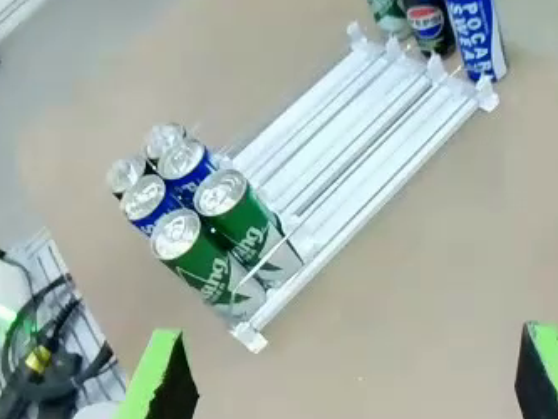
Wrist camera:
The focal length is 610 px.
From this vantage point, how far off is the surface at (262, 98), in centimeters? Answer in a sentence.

The depth of the surface at (262, 98) is 82.4 cm.

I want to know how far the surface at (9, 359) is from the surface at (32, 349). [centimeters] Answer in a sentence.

Between the surface at (9, 359) and the surface at (32, 349), the distance is 5.9 cm.

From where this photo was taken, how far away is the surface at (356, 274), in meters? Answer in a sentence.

The range from the camera to the surface at (356, 274) is 0.597 m.

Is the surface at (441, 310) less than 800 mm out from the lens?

Yes

